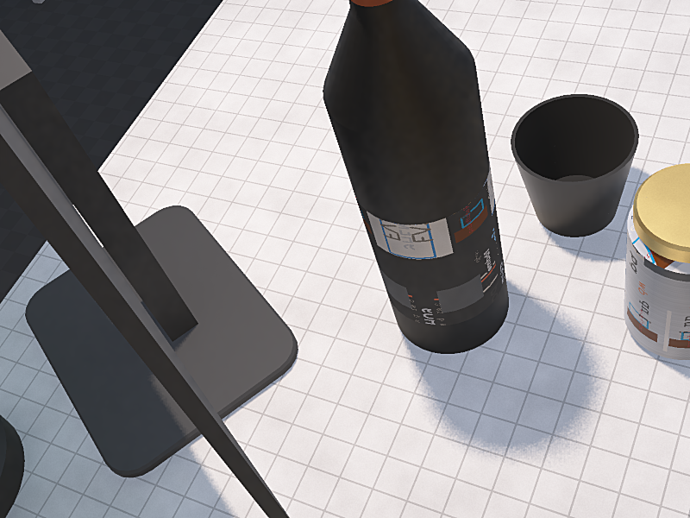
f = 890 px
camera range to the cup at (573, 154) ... 711 millimeters
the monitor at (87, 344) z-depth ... 727 millimeters
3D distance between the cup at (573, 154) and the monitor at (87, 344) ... 424 millimeters
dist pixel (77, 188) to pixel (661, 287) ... 374 millimeters
